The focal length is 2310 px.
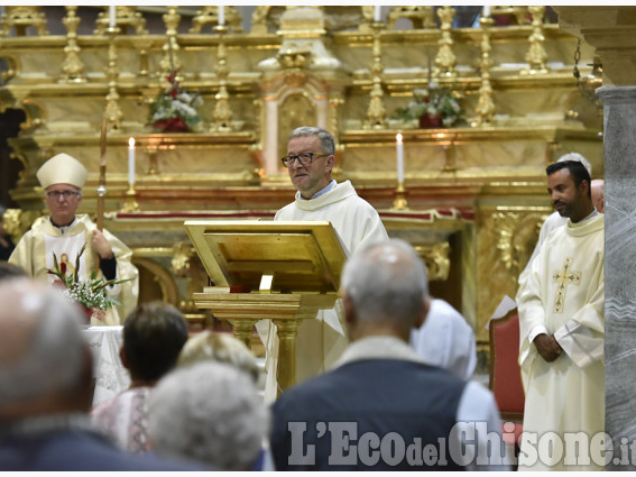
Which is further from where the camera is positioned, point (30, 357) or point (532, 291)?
point (532, 291)

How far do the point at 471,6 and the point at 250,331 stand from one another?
11.3 meters

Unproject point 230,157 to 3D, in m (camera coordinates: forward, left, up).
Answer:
(18.44, 0.70, 0.64)

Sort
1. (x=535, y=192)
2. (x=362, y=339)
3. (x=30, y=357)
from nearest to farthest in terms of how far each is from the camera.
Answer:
(x=30, y=357), (x=362, y=339), (x=535, y=192)

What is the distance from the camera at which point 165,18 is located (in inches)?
732

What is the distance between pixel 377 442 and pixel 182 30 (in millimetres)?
17628

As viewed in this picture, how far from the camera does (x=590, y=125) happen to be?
58.6 feet

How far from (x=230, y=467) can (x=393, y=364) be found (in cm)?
88

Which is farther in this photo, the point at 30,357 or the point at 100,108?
the point at 100,108

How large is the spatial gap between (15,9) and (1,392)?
51.4 ft

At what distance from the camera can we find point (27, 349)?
3612 millimetres

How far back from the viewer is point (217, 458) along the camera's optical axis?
4.11 metres

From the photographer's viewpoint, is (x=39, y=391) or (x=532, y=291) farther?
(x=532, y=291)

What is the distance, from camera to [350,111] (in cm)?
1830

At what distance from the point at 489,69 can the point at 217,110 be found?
2.21 metres

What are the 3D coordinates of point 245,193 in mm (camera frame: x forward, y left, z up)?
(17549, 554, 341)

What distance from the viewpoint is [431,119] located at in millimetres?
17437

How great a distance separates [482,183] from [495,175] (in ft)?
0.97

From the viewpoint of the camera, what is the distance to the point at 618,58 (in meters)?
9.22

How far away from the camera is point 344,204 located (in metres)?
9.93

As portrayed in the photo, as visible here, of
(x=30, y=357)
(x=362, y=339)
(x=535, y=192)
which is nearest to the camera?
(x=30, y=357)

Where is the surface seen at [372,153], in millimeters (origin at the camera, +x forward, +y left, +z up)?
(17942, -427, 662)

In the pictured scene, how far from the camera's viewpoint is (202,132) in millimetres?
18254
